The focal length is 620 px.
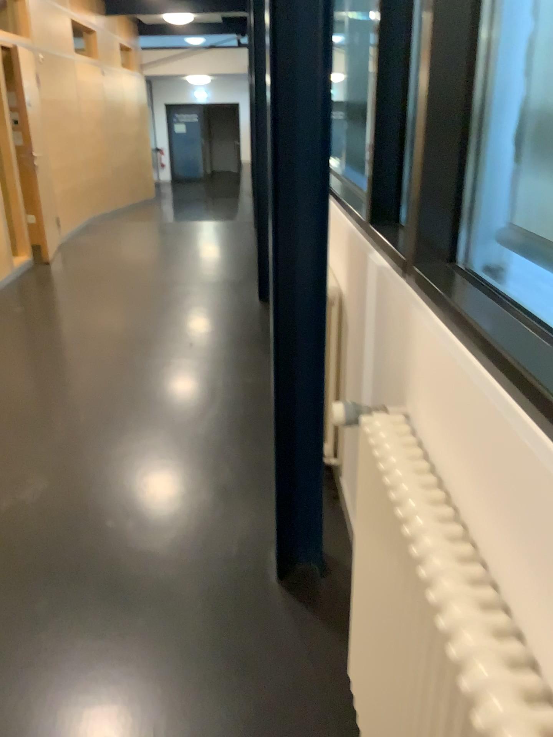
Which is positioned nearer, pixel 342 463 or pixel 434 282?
pixel 434 282

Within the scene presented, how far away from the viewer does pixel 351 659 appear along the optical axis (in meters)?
1.42

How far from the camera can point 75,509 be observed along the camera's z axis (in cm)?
245

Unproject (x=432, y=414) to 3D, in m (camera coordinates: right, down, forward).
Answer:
(0.30, 0.10, 1.18)

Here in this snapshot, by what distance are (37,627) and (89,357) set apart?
2276mm

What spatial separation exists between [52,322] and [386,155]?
3.45 metres

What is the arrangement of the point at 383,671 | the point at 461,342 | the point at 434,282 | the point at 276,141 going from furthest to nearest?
the point at 276,141, the point at 434,282, the point at 383,671, the point at 461,342

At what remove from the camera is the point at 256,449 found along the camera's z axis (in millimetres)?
2852

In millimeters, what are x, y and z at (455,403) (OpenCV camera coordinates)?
(305, 72, 1046)

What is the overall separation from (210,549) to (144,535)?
0.27m

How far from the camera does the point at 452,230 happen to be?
1347 mm

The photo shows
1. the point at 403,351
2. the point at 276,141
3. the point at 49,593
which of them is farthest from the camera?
the point at 49,593

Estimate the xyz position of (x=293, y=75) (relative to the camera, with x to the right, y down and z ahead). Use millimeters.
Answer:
(45, -703, 1520)

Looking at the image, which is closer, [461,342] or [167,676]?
[461,342]

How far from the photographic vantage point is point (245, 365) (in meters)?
3.76

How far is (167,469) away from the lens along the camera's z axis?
8.89ft

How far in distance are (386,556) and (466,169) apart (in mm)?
810

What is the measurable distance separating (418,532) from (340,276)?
0.99 metres

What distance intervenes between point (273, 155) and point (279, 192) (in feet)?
0.33

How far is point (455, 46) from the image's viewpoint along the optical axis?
47.7 inches

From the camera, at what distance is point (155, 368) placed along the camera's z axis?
3760 millimetres

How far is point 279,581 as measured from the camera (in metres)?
2.06

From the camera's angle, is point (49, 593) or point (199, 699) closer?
point (199, 699)
